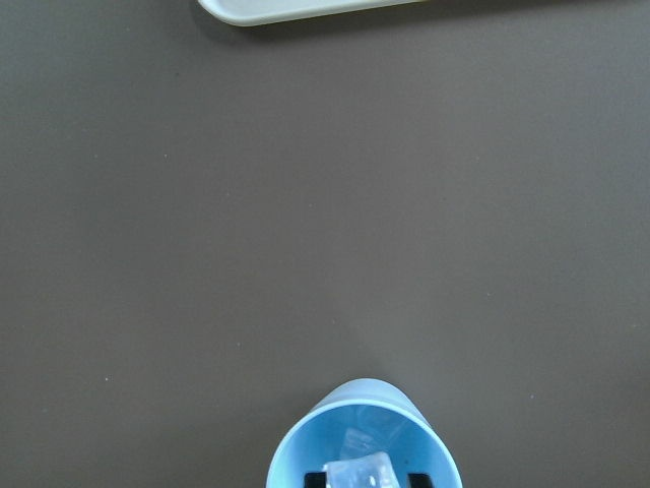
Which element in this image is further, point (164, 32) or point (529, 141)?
point (164, 32)

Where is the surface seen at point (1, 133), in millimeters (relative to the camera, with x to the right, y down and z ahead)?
(-208, -70, 299)

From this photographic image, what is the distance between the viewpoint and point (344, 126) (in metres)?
0.274

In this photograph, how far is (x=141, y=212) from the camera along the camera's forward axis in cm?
28.6

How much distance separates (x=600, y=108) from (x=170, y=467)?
0.319 m

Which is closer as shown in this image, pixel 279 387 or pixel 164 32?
pixel 279 387

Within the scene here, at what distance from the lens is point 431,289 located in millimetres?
264

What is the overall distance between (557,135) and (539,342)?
0.375 ft

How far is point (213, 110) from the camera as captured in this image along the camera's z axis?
0.284 meters

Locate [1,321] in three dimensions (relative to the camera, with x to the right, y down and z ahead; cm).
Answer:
(-20.3, 4.9, 29.2)

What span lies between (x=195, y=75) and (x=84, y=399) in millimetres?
207

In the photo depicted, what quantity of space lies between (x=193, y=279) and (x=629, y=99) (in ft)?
0.874

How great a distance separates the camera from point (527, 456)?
25.3cm

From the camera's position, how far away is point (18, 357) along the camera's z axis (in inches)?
11.40

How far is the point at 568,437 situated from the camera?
0.824 ft

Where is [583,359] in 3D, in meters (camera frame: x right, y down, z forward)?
(0.139, 0.063, 0.253)

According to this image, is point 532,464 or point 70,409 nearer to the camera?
point 532,464

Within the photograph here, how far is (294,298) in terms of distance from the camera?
0.893ft

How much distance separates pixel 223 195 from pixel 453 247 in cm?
13.7

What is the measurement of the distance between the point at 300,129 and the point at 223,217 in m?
0.069

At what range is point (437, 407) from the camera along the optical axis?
10.23 inches
